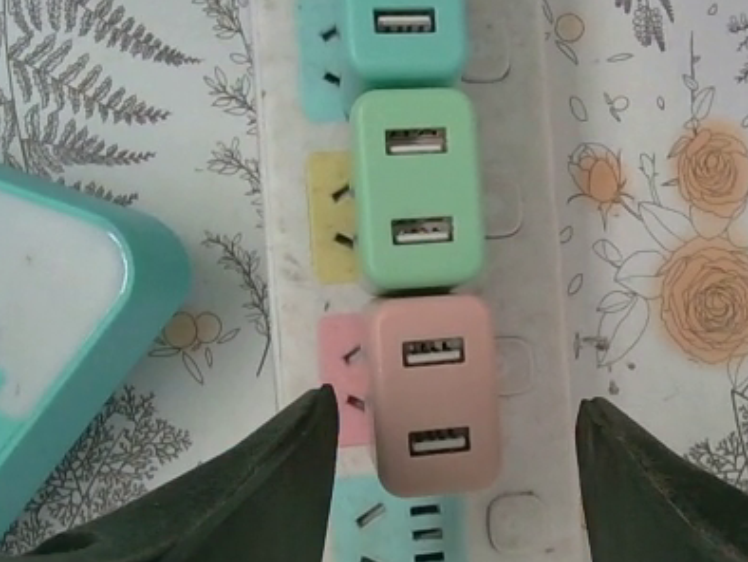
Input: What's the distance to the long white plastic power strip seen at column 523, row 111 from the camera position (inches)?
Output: ~7.9 in
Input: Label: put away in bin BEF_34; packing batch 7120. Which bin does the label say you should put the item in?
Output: The label says to put it in bin BEF_34.
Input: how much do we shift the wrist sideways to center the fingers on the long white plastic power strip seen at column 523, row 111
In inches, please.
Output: 0.7 in to the right
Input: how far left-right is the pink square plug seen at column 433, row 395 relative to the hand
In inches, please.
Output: 0.2 in to the left
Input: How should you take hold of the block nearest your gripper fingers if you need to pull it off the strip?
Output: Grip it gently by its two sides and pull it straight away from the strip without twisting.
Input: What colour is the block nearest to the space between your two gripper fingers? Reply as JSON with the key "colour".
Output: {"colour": "pink"}
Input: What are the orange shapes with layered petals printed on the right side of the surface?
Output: Printed flowers
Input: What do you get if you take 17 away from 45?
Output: Taking 17 away from 45 gives 28.
